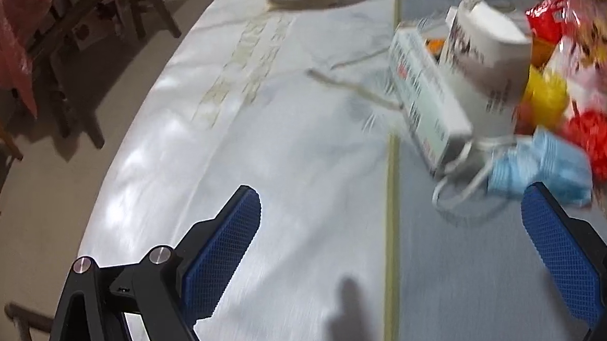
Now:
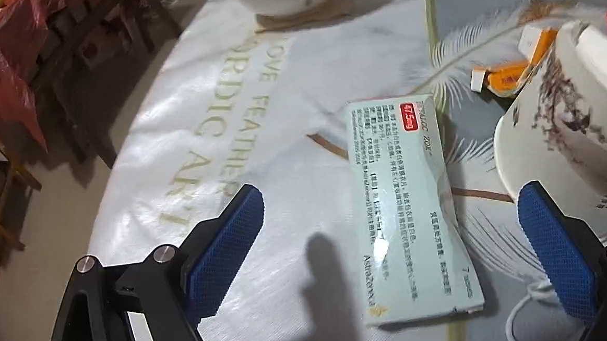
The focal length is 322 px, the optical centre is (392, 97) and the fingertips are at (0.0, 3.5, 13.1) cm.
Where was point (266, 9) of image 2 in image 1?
out of view
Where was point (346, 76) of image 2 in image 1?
[333, 41]
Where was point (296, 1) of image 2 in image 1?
out of view
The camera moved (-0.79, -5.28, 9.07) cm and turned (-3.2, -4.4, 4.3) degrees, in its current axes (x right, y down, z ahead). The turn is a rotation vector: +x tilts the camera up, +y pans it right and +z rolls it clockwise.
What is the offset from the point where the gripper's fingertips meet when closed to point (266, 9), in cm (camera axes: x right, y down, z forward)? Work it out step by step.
Same point in image 1: out of view, so can't triangulate
Estimated depth ≈ 23.6 cm
Right of the camera ≈ -10.0 cm
Down from the camera ≈ -7.0 cm
From the fingertips = (right, down, depth) − fingertips = (-10.0, -7.0, 23.6) − (0.0, 3.5, 13.1) = (-10.0, -10.5, 10.5) cm
Between the fingers? no
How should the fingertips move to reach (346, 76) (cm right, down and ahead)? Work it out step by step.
Same point in image 1: (333, 41)
Lens distortion: small
Corrected for the turn = (333, 41) rotated by (3.2, 4.4, -4.3) degrees = (353, 27)
Disparity in y = 27 − 76 = -49 px
Pixels from centre = 27 − 97 = -70 px
Depth = (focal length × move down − pixels from centre × move ahead) / disparity = (322 × (-5.28) − (-70) × 9.07) / (-49) = (-1700.16 − (-634.9)) / (-49) = -1065.26 / (-49) = 21.7 cm
Right of the camera = (x − centre x) × depth / focal length = (346 − 392) × 21.7 / 322 = -3.1 cm
Down from the camera = (y − centre y) × depth / focal length = (76 − 97) × 21.7 / 322 = -1.4 cm
From the fingertips = (right, down, depth) − fingertips = (-3.1, -1.4, 21.7) − (0.0, 3.5, 13.1) = (-3.1, -4.9, 8.6) cm
Between the fingers? no
